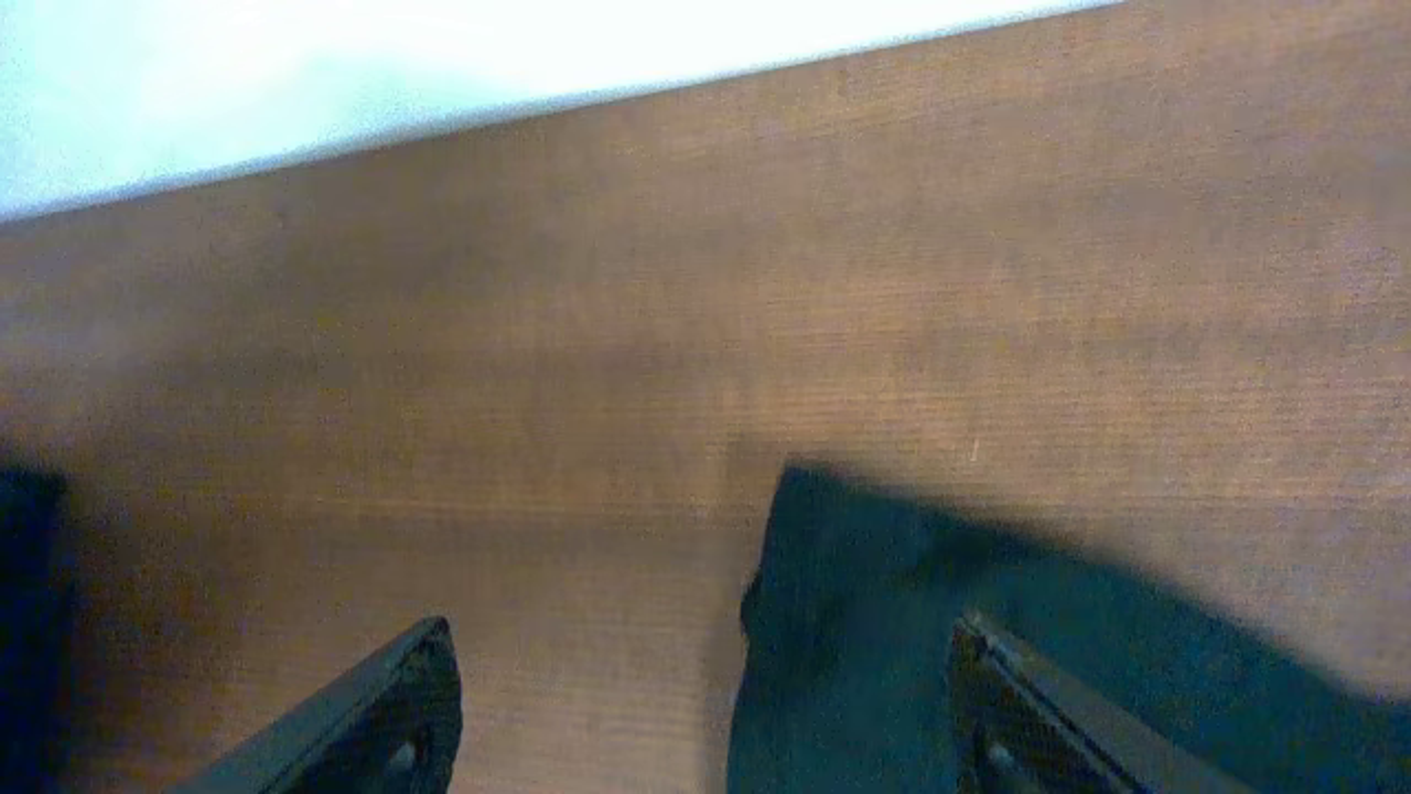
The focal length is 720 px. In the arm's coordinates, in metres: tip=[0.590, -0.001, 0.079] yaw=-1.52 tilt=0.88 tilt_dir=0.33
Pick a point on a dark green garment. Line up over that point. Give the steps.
Dark green garment: pixel (878, 563)
Going straight down, the gripper lands at: (810, 667)
Error right in the image ≈ 0.017 m
Error up in the image ≈ 0.023 m
Image right, in the arm's axes = (cos(yaw), sin(yaw)) = (cos(-1.52), sin(-1.52)) = (0.051, -0.999)
Image up, in the arm's axes = (-sin(yaw), cos(yaw)) = (0.999, 0.051)
Move = error right × image right + error up × image up = 0.017 × (0.051, -0.999) + 0.023 × (0.999, 0.051) = (0.024, -0.016) m
New position = tip + move = (0.590, -0.001) + (0.024, -0.016) = (0.614, -0.017) m
Length of the move = √(0.024² + (-0.016)²) = 0.029 m
Lined up before the move (within 0.02 m)? 0.029 ≥ 0.02, so no
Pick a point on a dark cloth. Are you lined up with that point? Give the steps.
Dark cloth: pixel (40, 653)
Going straight down, the gripper lands at: (810, 667)
Error right in the image ≈ -0.256 m
Error up in the image ≈ 0.003 m
Image right, in the arm's axes = (cos(yaw), sin(yaw)) = (cos(-1.52), sin(-1.52)) = (0.051, -0.999)
Image up, in the arm's axes = (-sin(yaw), cos(yaw)) = (0.999, 0.051)
Move = error right × image right + error up × image up = -0.256 × (0.051, -0.999) + 0.003 × (0.999, 0.051) = (-0.010, 0.256) m
New position = tip + move = (0.590, -0.001) + (-0.010, 0.256) = (0.580, 0.255) m
Length of the move = √((-0.010)² + 0.256²) = 0.256 m
Lined up (within 0.02 m)? 0.256 ≥ 0.02, so no
